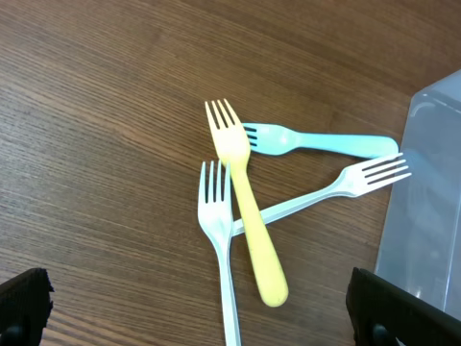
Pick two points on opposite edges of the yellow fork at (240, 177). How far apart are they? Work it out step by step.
Real size ≈ 16.0 cm
Endpoints: (219, 101), (278, 306)
Apparent size = √((278 - 219)² + (306 - 101)²) = 213 px
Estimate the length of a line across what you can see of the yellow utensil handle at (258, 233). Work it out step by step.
Real size ≈ 10.2 cm
Endpoints: (241, 170), (277, 305)
Apparent size = √((277 - 241)² + (305 - 170)²) = 140 px
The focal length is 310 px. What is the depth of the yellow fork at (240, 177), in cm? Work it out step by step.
Depth = focal length × real size / apparent size = 310 × 16.0 / 213 = 23.3 cm
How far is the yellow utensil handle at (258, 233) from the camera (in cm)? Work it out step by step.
Depth = focal length × real size / apparent size = 310 × 10.2 / 140 = 22.6 cm
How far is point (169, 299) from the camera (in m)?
0.219
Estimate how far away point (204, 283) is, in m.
0.226
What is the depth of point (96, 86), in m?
0.235
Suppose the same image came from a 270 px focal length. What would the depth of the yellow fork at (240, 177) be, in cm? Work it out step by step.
Depth = focal length × real size / apparent size = 270 × 16.0 / 213 = 20.3 cm
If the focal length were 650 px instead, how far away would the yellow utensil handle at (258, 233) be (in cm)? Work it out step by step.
Depth = focal length × real size / apparent size = 650 × 10.2 / 140 = 47.4 cm
